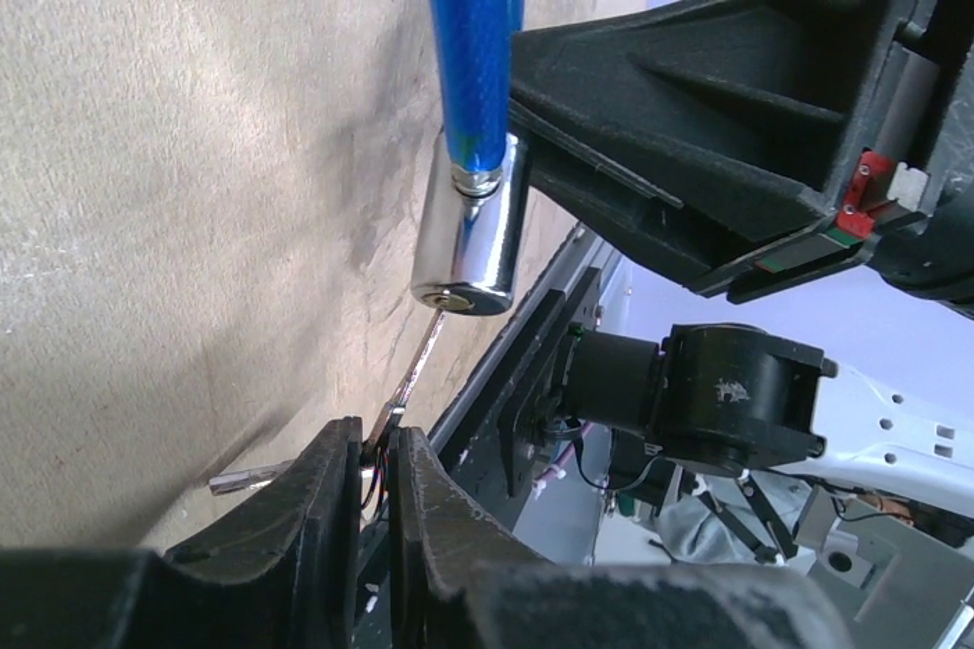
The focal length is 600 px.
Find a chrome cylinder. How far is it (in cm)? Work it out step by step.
Pixel: (470, 225)
Edges: (422, 216), (521, 229)
Size in pixels = √((521 − 422)² + (229 − 216)²) = 100 px
True size ≈ 2.3 cm
Depth = focal length × true size ÷ size in pixels = 600 × 2.3 ÷ 100 = 13.8 cm
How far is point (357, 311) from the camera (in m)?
0.191
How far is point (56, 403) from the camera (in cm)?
10.6
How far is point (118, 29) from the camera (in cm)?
10.2
